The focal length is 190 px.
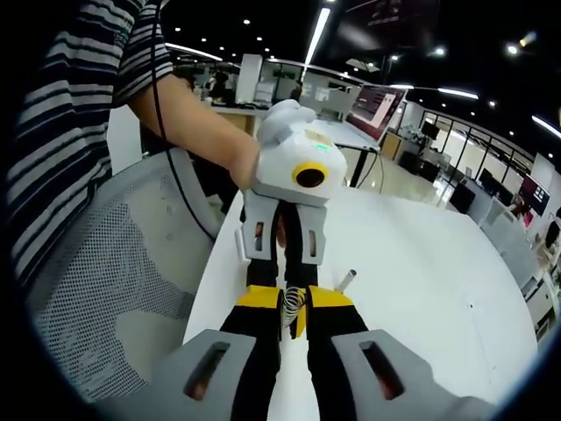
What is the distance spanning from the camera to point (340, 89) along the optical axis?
468.6cm

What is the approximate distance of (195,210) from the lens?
290mm

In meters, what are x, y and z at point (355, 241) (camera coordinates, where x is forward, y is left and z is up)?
(0.390, -0.150, -0.074)

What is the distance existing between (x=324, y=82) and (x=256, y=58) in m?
2.34

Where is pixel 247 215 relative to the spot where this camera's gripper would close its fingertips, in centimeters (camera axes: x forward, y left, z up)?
(3.4, 3.9, 5.6)

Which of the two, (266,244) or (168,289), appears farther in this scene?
(168,289)

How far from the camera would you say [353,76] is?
4.62 m

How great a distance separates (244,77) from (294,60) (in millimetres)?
1703

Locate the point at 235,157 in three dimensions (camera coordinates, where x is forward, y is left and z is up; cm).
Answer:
(21.5, 6.4, 6.2)

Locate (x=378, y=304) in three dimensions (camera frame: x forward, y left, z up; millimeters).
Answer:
(258, -153, -164)

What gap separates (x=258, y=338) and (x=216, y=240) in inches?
11.41

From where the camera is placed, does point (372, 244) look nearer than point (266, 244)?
No

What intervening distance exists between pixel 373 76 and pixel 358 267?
252.55 inches

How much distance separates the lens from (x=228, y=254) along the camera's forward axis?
0.990 feet

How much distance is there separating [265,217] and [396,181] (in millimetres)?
3893

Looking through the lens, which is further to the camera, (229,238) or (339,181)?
(229,238)

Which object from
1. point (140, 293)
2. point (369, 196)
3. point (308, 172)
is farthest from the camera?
point (369, 196)

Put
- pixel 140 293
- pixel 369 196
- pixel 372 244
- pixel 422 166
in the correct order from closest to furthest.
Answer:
pixel 140 293, pixel 372 244, pixel 369 196, pixel 422 166

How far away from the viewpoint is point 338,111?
4.94 meters

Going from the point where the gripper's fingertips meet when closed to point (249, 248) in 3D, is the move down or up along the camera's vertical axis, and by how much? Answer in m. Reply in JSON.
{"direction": "up", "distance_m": 0.028}

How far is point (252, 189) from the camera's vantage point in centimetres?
16.6

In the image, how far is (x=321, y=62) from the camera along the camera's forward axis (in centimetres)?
445.4

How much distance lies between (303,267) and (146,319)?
0.719 ft

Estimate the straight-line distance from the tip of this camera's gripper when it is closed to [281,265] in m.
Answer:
0.18

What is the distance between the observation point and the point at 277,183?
0.504ft

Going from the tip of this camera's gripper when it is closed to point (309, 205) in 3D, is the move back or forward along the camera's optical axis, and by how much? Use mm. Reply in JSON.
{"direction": "forward", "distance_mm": 59}

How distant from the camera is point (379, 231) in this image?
1.443ft
